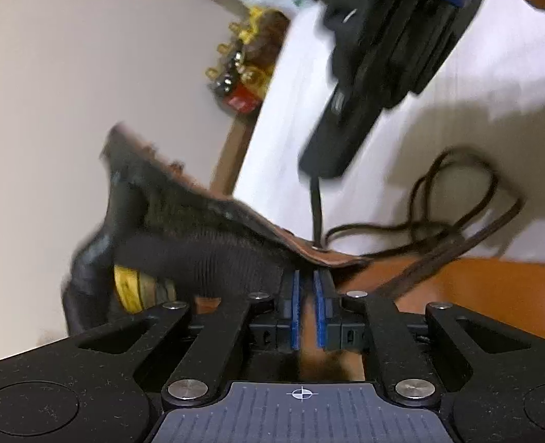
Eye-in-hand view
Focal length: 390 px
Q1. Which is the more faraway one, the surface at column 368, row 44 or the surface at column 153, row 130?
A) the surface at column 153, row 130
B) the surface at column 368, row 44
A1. A

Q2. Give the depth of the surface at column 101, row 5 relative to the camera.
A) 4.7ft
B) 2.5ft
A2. A

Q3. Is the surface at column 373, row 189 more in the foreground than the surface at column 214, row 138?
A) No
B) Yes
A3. B

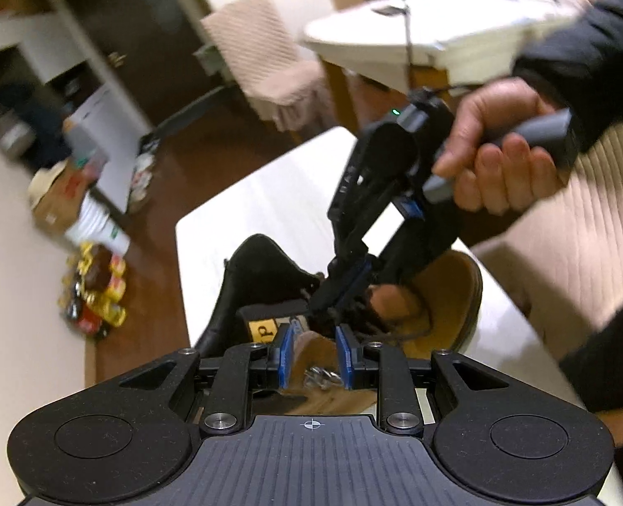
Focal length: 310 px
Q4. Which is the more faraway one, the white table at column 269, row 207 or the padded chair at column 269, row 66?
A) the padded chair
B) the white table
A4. A

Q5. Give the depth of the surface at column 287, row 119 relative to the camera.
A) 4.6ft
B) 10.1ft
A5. A

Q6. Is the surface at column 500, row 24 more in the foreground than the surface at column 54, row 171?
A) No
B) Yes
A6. B

